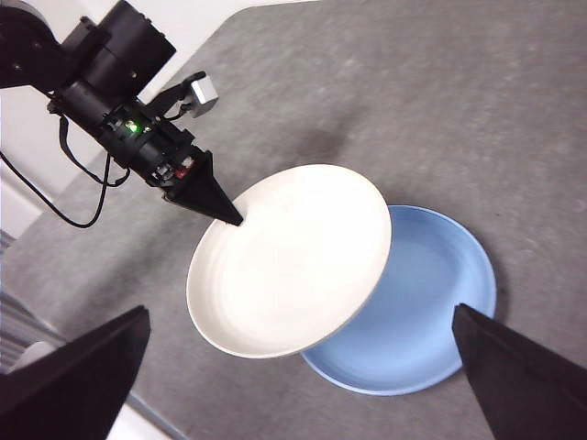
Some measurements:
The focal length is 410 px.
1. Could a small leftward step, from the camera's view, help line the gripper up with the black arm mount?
Yes.
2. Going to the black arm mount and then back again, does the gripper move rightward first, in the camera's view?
No.
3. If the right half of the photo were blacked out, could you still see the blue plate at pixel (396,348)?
No.
